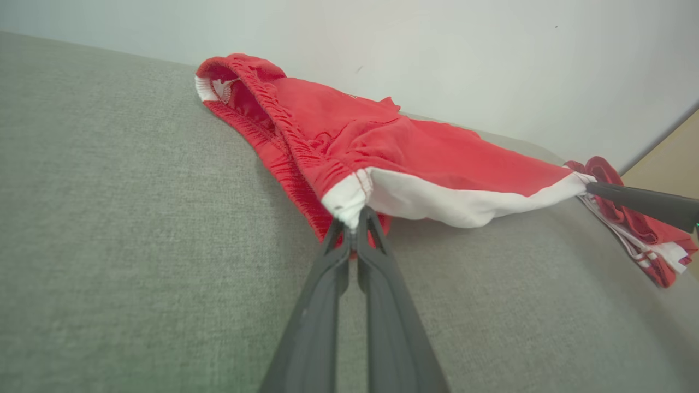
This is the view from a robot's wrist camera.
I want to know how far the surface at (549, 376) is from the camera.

From where the picture was taken, the surface at (549, 376) is about 15 centimeters away.

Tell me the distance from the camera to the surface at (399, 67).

From where the picture was taken, the surface at (399, 67) is about 50 centimeters away.

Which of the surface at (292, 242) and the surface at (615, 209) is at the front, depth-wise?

Depth-wise, of the surface at (292, 242) and the surface at (615, 209), the nearer is the surface at (292, 242).

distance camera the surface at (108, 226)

The distance between the lens and the surface at (108, 226) is 11 centimeters.

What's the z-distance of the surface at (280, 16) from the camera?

The surface at (280, 16) lies at roughly 39 centimeters from the camera.

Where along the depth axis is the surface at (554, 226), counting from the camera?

From the lens, the surface at (554, 226) is about 27 centimeters away.

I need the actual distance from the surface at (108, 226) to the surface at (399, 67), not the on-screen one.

The 3D distance between the surface at (108, 226) and the surface at (399, 67) comes to 52 centimeters.

